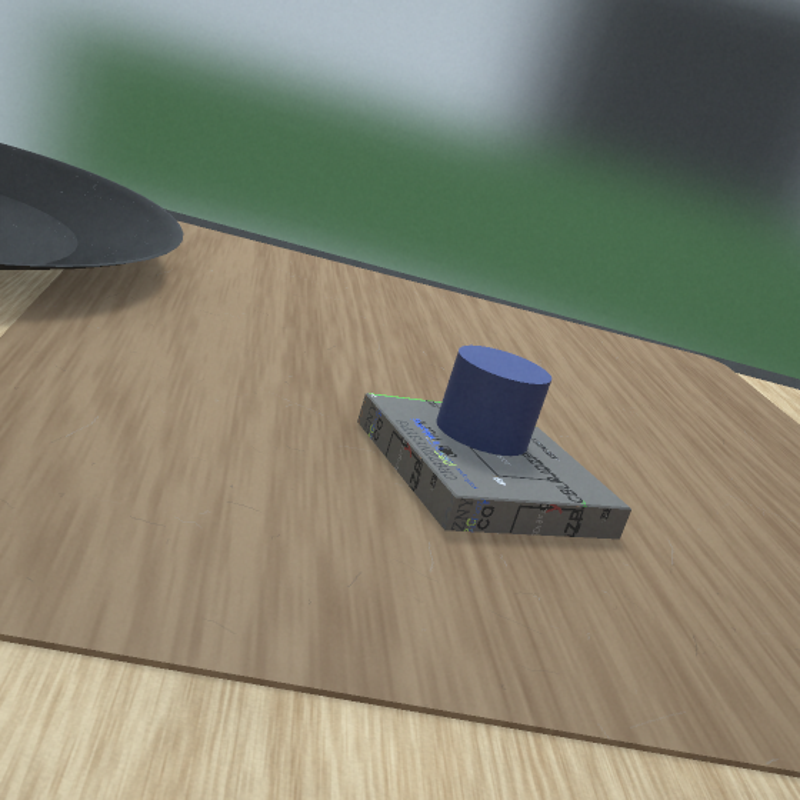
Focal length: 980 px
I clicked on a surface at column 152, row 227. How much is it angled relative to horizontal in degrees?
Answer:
22
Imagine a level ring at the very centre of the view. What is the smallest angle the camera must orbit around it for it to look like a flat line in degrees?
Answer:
19
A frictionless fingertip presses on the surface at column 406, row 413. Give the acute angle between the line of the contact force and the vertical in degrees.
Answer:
0
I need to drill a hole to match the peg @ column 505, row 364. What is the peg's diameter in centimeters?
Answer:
3.1
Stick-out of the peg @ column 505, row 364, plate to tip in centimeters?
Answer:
2.5
